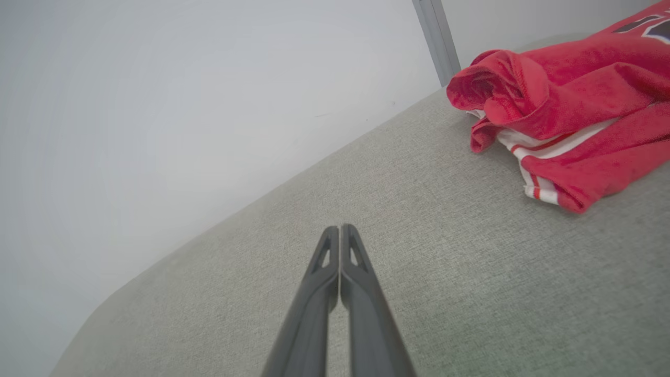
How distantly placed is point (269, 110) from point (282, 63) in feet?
0.317

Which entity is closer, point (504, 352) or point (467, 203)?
point (504, 352)

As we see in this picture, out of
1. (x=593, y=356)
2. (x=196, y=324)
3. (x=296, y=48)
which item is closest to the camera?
(x=593, y=356)

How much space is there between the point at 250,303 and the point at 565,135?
29.3 centimetres

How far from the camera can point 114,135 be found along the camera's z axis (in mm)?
500

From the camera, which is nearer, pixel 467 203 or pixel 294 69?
pixel 467 203

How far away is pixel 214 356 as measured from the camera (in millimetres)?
228

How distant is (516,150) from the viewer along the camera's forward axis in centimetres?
18.4

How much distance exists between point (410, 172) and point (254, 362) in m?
0.219

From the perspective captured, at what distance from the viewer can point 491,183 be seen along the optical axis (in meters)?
0.200

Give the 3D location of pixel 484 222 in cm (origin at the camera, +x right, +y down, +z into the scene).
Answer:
(10.7, 2.5, 18.0)

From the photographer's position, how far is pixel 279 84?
1.692 feet

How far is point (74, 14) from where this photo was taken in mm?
384

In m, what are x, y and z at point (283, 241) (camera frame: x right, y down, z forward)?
(-0.056, 0.060, 0.288)

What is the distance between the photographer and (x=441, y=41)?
539 millimetres

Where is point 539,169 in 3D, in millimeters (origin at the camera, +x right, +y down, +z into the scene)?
(141, -13, 172)

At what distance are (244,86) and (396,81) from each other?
31.7cm

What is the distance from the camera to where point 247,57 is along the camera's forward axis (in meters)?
0.486

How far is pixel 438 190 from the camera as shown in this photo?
0.222m

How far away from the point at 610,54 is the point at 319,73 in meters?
0.439

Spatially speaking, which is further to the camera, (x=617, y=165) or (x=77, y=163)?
(x=77, y=163)

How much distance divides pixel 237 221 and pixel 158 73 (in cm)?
32.9

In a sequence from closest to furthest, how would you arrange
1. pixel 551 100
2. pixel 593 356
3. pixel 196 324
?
pixel 593 356
pixel 551 100
pixel 196 324
